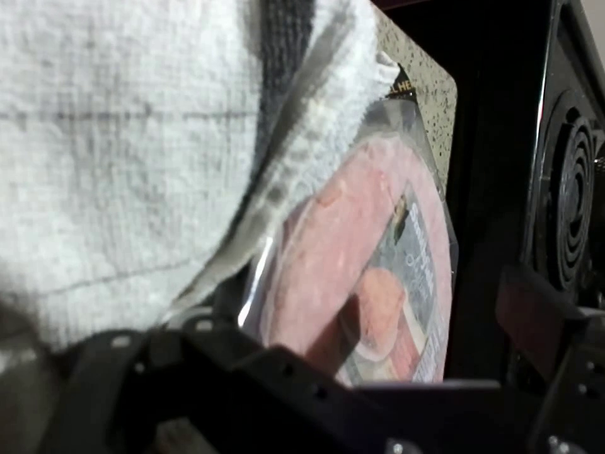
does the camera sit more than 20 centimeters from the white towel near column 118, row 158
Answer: no
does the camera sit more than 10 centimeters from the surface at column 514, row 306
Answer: yes
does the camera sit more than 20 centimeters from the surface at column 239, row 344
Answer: no
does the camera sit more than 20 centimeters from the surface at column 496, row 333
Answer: yes
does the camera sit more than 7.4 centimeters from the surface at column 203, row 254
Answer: yes
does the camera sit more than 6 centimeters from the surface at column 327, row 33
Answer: yes
